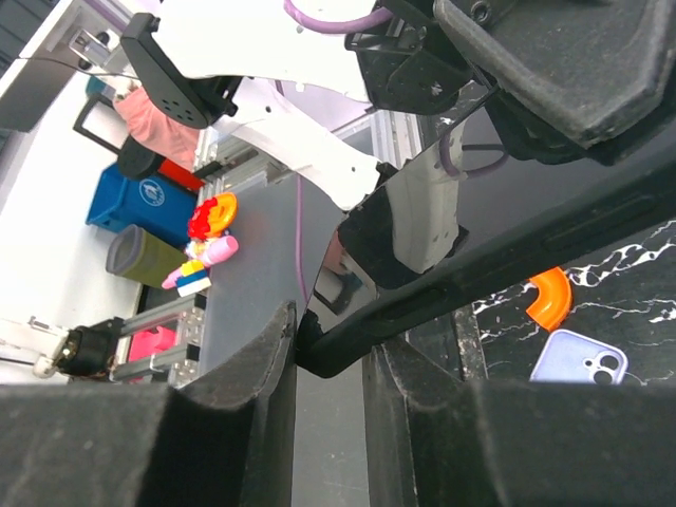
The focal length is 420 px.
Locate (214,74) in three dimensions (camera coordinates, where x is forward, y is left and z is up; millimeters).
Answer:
(349, 105, 155)

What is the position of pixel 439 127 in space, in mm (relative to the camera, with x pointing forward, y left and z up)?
(689, -169, 218)

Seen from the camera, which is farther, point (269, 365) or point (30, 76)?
point (30, 76)

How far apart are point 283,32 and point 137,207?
84.39 inches

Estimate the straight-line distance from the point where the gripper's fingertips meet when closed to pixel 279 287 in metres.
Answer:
0.614

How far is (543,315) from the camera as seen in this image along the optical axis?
1.530ft

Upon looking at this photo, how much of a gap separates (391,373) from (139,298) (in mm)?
2621

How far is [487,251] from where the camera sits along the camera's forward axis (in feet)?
0.298

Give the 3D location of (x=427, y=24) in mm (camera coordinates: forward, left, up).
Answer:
(227, -49, 129)

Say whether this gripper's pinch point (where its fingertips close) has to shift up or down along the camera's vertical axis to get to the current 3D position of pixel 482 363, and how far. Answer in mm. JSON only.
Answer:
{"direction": "down", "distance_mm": 109}

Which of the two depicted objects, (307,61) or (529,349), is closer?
(307,61)

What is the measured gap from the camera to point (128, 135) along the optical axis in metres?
1.708

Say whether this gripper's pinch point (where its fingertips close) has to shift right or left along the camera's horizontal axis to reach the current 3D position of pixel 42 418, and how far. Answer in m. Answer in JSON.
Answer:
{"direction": "left", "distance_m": 0.022}

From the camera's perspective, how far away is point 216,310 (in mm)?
832

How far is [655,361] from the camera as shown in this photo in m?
0.404

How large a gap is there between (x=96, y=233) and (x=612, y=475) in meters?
2.653

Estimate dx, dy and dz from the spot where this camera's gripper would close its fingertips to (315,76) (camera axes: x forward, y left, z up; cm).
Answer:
(15.1, 1.5, 15.1)

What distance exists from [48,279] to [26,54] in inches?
66.08

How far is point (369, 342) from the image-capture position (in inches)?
4.38

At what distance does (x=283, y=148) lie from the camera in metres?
0.453

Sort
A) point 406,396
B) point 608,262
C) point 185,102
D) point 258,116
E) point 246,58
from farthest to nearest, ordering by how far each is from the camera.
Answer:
1. point 608,262
2. point 258,116
3. point 185,102
4. point 246,58
5. point 406,396

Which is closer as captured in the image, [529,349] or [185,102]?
[185,102]

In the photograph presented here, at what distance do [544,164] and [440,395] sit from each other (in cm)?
6.0

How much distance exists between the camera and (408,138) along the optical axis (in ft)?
2.365

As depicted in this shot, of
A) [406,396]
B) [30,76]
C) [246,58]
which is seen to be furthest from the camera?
[30,76]

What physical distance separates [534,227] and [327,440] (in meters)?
0.555

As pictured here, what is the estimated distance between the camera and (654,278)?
432mm
